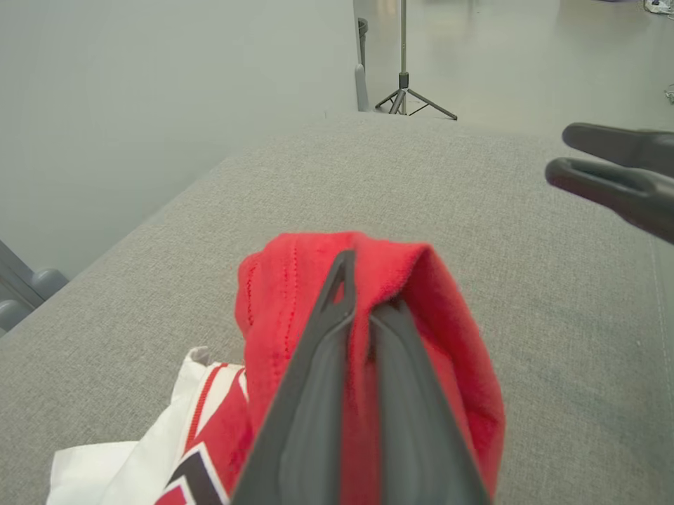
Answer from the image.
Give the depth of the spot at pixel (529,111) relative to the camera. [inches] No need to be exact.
62 in
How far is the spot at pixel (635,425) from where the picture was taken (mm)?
188 mm
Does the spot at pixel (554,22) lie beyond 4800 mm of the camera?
no
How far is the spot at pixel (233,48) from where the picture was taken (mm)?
706 mm
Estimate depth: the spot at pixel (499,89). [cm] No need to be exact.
173 cm
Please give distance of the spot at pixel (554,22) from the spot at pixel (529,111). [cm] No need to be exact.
124 cm
